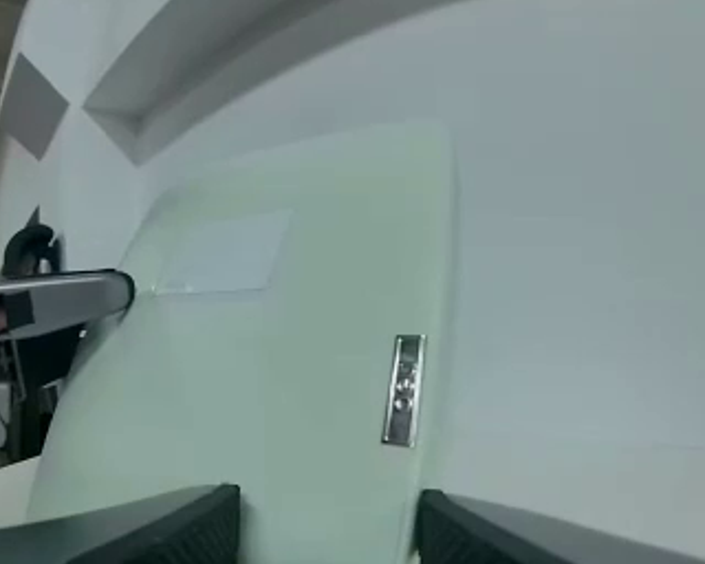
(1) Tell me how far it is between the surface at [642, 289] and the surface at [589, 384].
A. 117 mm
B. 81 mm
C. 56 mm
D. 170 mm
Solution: A
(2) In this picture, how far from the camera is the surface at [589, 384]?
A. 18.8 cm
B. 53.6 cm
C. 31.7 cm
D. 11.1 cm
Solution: C
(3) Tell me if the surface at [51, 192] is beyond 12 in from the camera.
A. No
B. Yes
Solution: B
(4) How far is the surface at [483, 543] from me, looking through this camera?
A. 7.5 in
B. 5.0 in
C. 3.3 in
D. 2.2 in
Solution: D
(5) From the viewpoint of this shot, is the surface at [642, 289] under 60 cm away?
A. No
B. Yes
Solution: B
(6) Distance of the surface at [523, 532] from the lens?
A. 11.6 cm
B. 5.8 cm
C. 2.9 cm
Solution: B
